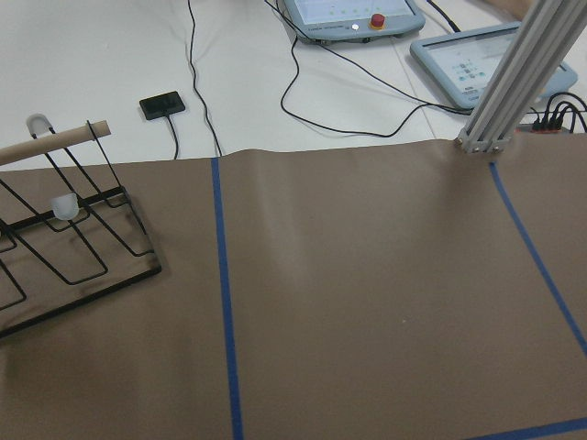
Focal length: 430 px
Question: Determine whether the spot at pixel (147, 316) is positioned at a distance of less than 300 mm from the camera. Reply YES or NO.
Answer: NO

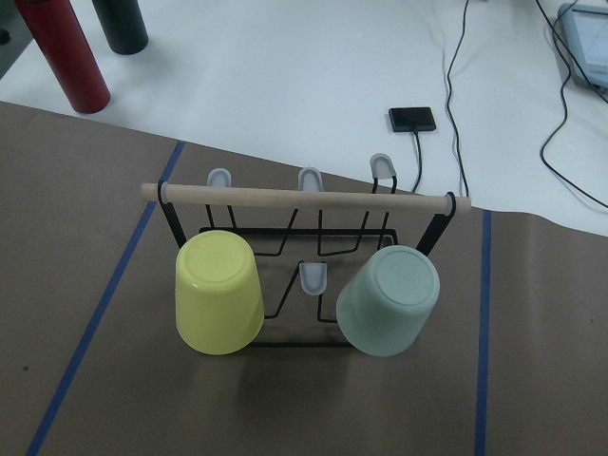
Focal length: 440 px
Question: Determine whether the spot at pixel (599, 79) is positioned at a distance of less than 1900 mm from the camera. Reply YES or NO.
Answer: YES

